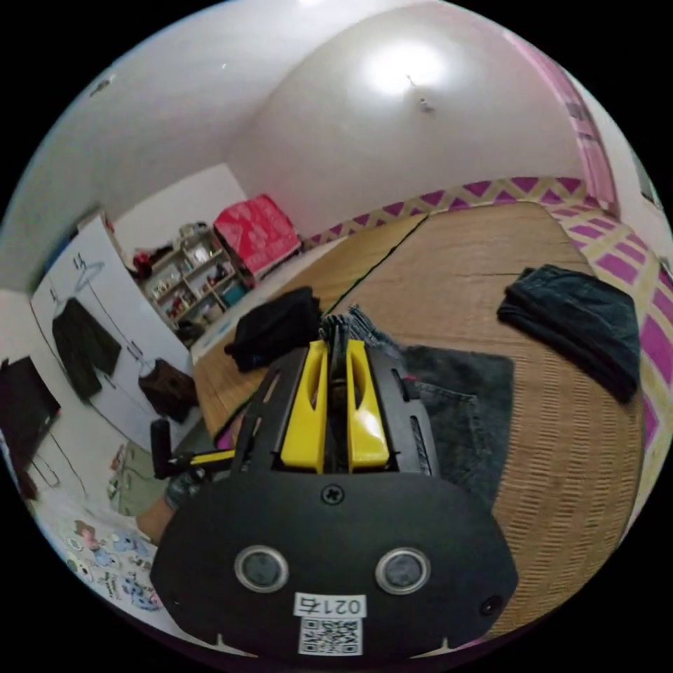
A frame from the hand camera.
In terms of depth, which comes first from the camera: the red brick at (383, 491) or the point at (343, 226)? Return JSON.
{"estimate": null}

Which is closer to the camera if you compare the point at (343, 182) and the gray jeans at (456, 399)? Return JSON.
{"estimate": "gray jeans at (456, 399)"}

